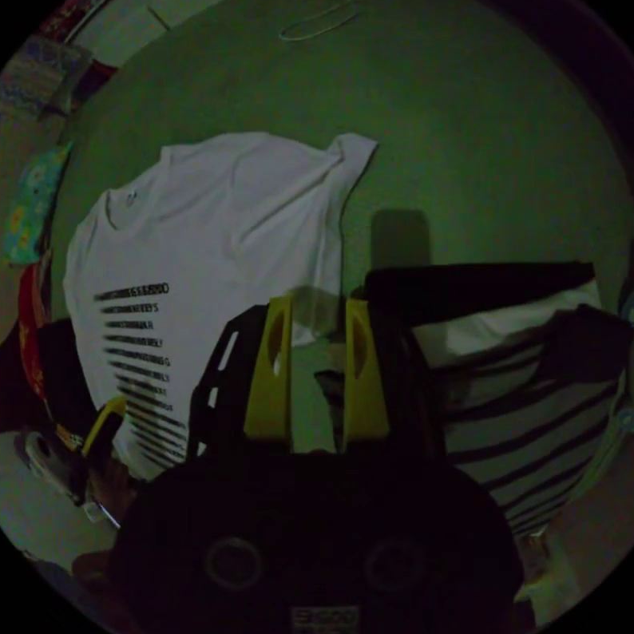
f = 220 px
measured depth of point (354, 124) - 7 inches.
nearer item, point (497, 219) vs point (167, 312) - Point (497, 219).
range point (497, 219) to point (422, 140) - 4 inches.
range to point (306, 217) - 8 inches.
